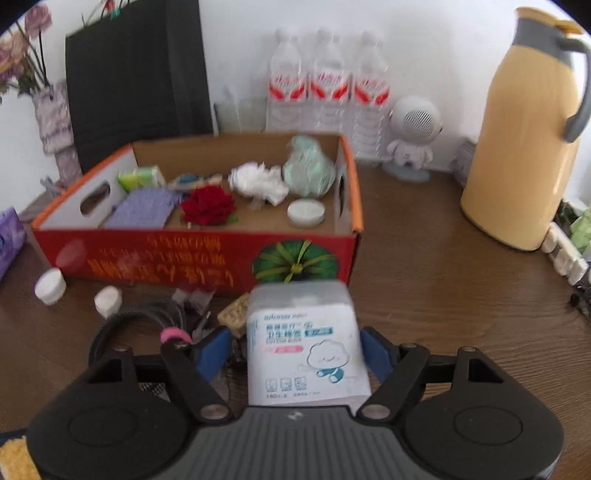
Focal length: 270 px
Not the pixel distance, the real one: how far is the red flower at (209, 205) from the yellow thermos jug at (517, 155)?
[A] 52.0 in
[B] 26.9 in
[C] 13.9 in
C
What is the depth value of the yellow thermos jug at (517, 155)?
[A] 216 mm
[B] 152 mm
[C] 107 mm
A
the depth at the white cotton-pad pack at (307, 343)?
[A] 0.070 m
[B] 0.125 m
B
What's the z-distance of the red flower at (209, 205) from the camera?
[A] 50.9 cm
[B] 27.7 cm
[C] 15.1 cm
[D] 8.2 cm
B
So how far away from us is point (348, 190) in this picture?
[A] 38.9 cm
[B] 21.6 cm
B
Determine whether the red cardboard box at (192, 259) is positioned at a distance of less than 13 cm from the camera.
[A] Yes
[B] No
B
